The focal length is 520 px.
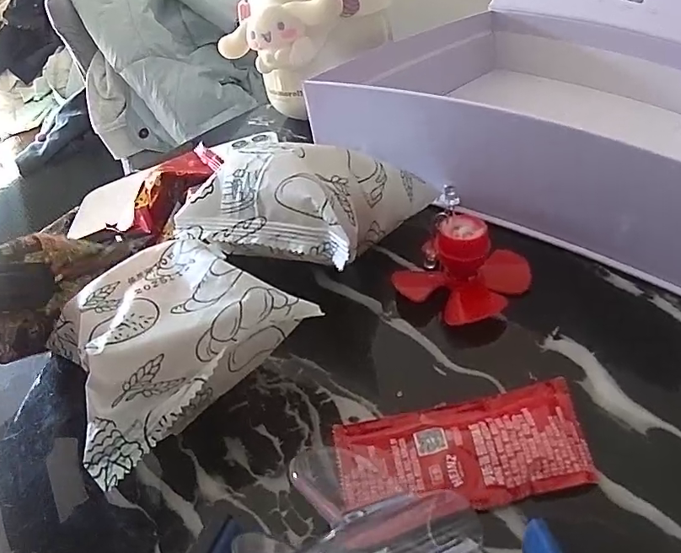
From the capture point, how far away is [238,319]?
159 mm

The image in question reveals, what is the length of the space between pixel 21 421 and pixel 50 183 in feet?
2.973

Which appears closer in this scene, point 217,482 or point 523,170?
point 217,482

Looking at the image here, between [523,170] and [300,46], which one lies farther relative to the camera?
[300,46]

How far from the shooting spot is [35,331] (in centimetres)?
19.0

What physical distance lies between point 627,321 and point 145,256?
0.187m

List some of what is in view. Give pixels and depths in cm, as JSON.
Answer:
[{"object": "red ketchup sachet", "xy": [472, 452], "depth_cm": 14.3}, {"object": "red flower-shaped trinket", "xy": [463, 275], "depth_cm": 19.7}]

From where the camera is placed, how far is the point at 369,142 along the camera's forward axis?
26.4cm

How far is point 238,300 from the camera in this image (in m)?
0.162

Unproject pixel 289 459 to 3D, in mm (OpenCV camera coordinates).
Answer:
(-17, 59, 161)

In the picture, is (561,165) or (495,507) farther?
(561,165)

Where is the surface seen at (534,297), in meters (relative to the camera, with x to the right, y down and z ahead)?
(0.078, 0.006, 0.198)

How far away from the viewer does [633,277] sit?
19.9cm

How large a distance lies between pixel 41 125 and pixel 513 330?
2173 millimetres

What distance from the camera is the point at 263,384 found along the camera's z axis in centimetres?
18.8

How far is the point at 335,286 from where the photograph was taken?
0.223 meters

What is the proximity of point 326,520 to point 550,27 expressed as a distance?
392 mm

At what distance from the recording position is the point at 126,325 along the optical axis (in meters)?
0.158
